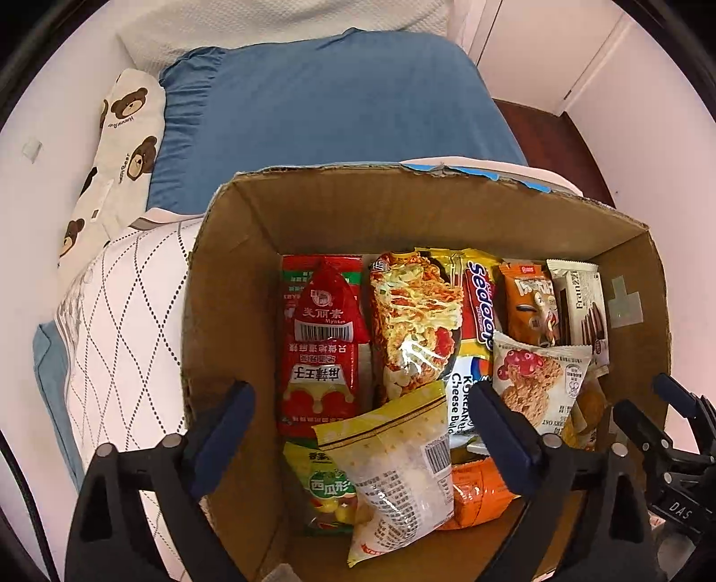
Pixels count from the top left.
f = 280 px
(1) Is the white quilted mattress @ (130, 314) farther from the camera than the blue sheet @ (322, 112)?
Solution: Nope.
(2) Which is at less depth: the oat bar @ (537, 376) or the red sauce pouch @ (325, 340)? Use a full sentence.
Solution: The nearer to the camera, of the oat bar @ (537, 376) and the red sauce pouch @ (325, 340), is the oat bar.
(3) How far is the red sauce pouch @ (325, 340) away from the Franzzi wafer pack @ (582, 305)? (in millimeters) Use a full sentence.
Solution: The vector from the red sauce pouch @ (325, 340) to the Franzzi wafer pack @ (582, 305) has a length of 226 mm.
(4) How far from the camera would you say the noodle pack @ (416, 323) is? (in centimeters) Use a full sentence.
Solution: The distance from the camera to the noodle pack @ (416, 323) is 17.2 cm.
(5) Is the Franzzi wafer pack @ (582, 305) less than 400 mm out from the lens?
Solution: Yep.
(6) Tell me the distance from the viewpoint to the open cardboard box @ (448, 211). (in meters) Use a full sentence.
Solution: The distance from the camera to the open cardboard box @ (448, 211) is 0.145 m.
